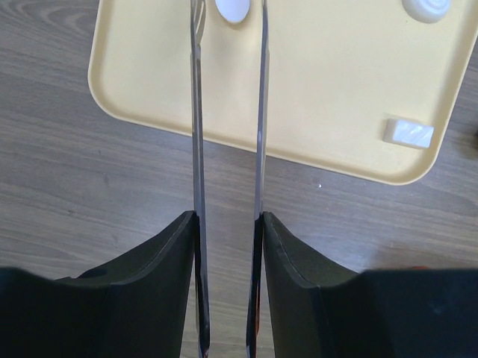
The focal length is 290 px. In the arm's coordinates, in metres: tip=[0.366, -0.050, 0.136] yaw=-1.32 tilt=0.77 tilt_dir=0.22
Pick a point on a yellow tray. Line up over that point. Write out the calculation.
Yellow tray: pixel (336, 89)
Going straight down, the gripper lands at: (230, 188)
Gap right in the image ≈ 0.094 m
Gap up in the image ≈ 0.087 m
Image right, in the arm's axes = (cos(yaw), sin(yaw)) = (cos(-1.32), sin(-1.32)) = (0.248, -0.969)
Image up, in the arm's axes = (-sin(yaw), cos(yaw)) = (0.969, 0.248)
Move = gap right × image right + gap up × image up = 0.094 × (0.248, -0.969) + 0.087 × (0.969, 0.248) = (0.108, -0.070) m
Target = tip + move = (0.366, -0.050) + (0.108, -0.070) = (0.474, -0.120) m
Distance to move = √(0.108² + (-0.070)²) = 0.129 m
Lined up before moving (within 0.02 m)? 0.129 ≥ 0.02, so no
